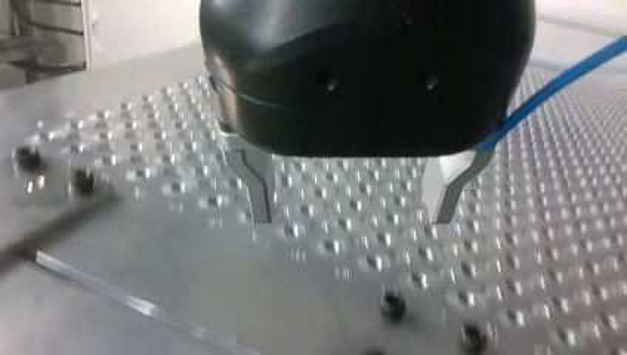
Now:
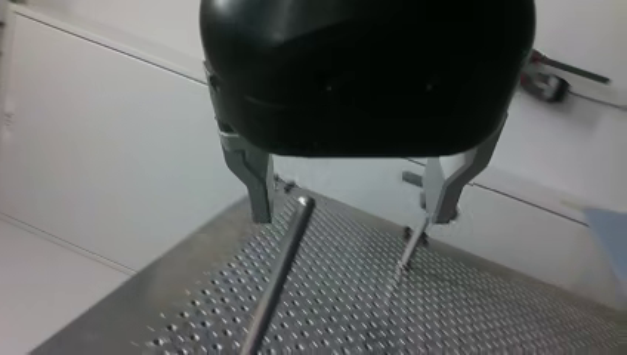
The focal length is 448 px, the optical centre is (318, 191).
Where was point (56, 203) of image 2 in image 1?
hidden
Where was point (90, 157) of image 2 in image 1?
hidden
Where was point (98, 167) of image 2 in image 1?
hidden
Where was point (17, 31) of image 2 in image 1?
out of view
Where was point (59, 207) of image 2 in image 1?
hidden
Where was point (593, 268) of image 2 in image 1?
out of view
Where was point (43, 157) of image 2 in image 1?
hidden
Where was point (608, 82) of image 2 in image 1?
out of view
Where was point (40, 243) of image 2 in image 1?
hidden
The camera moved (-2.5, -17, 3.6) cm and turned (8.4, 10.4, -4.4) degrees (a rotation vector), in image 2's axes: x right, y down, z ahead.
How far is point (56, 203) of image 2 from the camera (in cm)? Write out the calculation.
In image 1: hidden, so can't triangulate
Depth ≈ 143.9 cm
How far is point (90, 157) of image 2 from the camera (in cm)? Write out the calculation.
In image 1: hidden, so can't triangulate
Depth ≈ 137.0 cm
